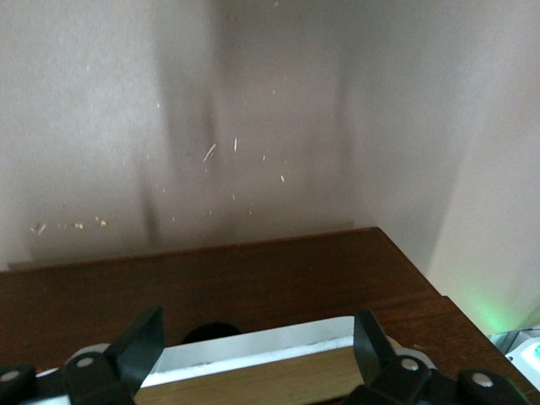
What depth does the camera see pixel 118,229 at? -> 271 millimeters
Tell me which of pixel 94,132 and pixel 311,385 is more distant from the lens. -> pixel 94,132
depth of pixel 212,342 -> 166 millimeters
Pixel 23,202 — depth? -> 243 millimeters
Find the depth of pixel 428,385. -> 98 millimeters
Where along the depth axis is pixel 234,89, counting from the camera? -> 238 millimeters
